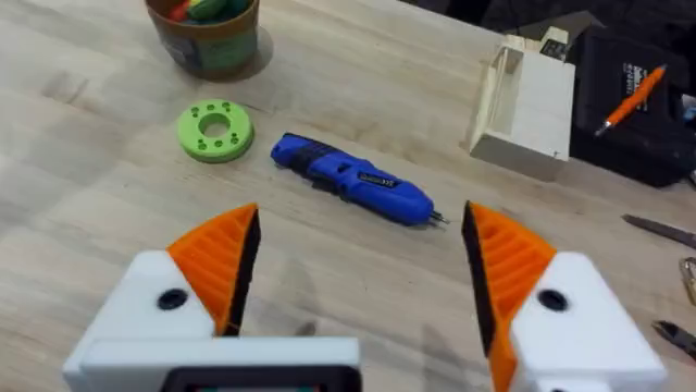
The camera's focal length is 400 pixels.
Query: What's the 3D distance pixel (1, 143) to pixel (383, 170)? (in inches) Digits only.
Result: 18.1
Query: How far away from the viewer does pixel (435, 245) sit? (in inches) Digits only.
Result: 18.8
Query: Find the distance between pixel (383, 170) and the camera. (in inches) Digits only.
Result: 20.4
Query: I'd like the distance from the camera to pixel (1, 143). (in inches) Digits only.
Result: 18.5
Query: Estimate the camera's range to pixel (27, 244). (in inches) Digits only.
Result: 16.6
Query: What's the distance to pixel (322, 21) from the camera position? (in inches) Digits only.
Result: 25.2
